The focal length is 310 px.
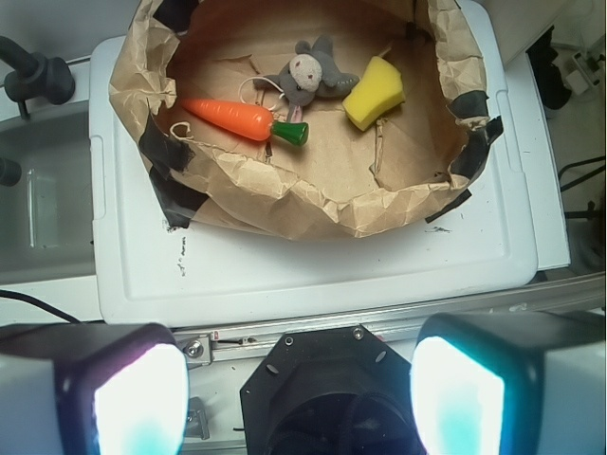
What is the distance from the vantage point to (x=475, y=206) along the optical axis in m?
0.305

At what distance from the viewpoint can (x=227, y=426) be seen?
0.298 metres

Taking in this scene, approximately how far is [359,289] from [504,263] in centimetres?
14.8

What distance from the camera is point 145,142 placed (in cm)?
19.8

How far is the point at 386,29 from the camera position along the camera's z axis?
11.96 inches

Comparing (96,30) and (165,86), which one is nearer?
(165,86)

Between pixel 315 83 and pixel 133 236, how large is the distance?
0.226 meters

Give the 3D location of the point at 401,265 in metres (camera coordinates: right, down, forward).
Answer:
(0.109, 0.033, 0.301)

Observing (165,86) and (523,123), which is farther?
(523,123)

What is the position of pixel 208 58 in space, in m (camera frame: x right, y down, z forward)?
(-0.081, -0.177, 0.310)

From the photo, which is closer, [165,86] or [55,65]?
[165,86]

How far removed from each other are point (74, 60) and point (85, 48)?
2.1 cm

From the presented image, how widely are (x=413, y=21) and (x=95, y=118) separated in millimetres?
336

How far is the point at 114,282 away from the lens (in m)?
0.304

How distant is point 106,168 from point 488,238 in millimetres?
393

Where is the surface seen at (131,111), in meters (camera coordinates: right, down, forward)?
(-0.104, -0.080, 0.202)

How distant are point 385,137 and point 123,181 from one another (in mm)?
265

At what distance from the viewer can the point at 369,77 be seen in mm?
275

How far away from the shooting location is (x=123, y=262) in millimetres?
305

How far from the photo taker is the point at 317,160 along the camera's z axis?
30.5cm

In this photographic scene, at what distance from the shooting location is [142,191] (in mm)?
310
